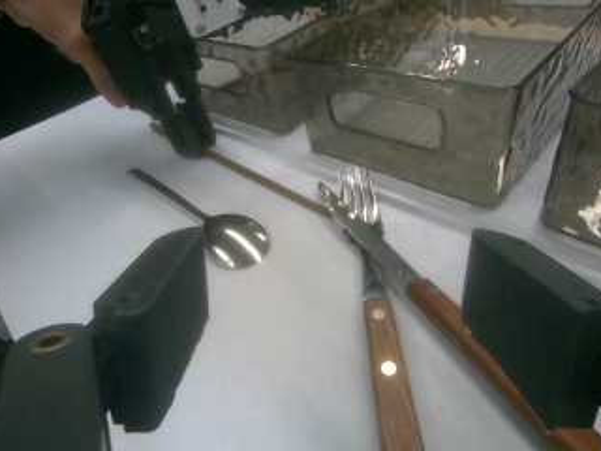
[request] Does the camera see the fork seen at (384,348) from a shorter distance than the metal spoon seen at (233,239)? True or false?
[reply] True.
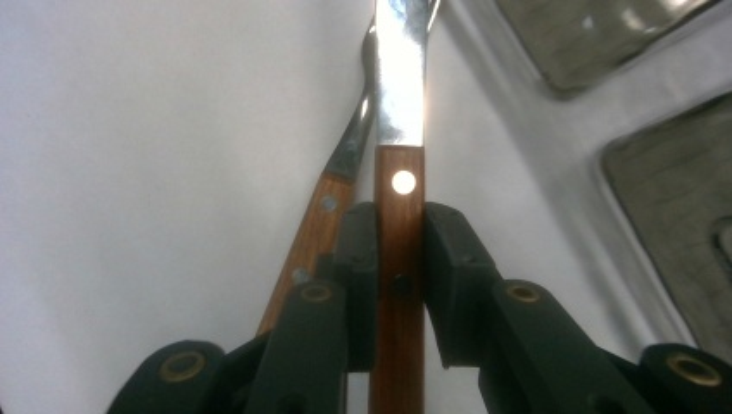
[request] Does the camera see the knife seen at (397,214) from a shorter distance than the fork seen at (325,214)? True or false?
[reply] True.
